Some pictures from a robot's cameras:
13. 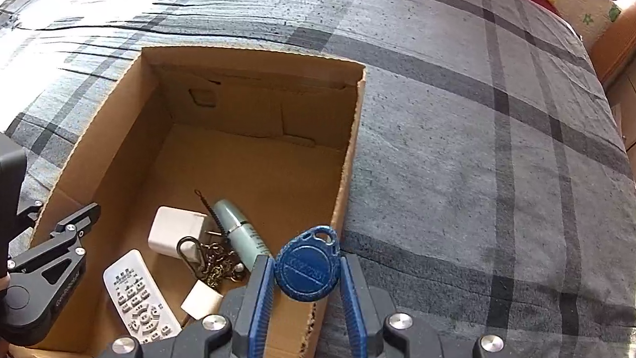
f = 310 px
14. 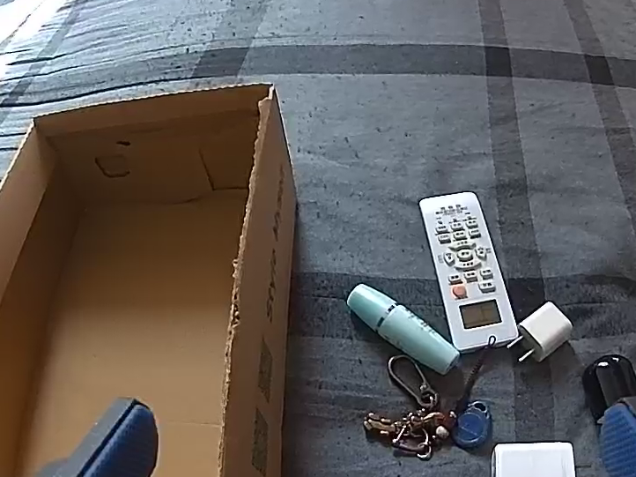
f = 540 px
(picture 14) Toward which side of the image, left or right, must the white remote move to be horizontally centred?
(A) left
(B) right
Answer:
A
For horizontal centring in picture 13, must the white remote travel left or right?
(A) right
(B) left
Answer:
A
